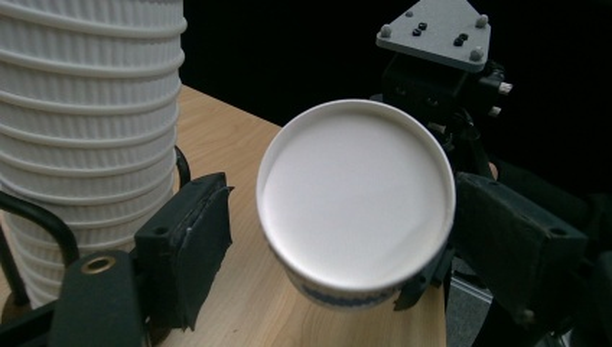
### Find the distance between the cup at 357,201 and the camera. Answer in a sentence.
The range from the camera to the cup at 357,201 is 79 mm.

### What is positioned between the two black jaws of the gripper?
A white cup is positioned between the two black jaws.

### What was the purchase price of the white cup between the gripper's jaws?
The photo cannot show that.

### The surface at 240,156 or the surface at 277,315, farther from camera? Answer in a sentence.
Comparing the surface at 277,315 and the surface at 240,156, the more distant object is the surface at 240,156.

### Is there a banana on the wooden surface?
No, there is not.

